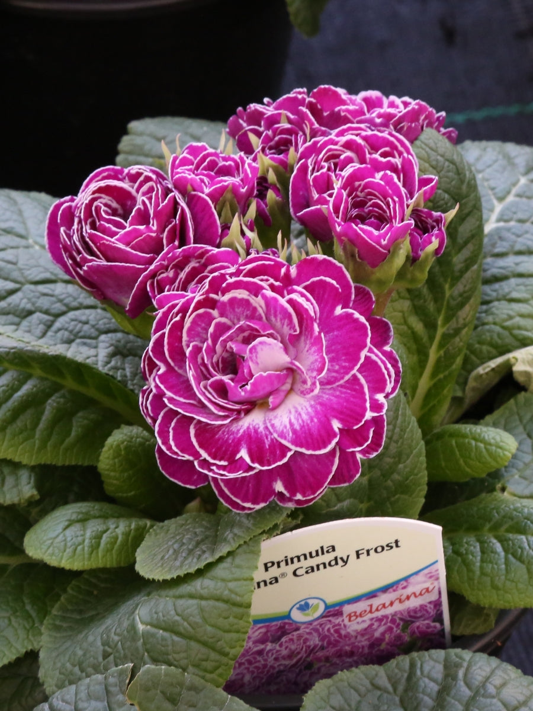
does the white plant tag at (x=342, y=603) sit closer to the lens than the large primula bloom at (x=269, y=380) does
no
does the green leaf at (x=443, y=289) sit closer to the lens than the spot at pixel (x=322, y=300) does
no
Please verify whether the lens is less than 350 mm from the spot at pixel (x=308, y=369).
yes
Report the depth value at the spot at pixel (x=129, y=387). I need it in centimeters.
It's roughly 29.6 cm from the lens.
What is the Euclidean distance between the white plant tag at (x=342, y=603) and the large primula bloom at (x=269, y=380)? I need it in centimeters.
6.6 cm or so.
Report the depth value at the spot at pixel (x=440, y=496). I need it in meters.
Estimated at 0.310 m.
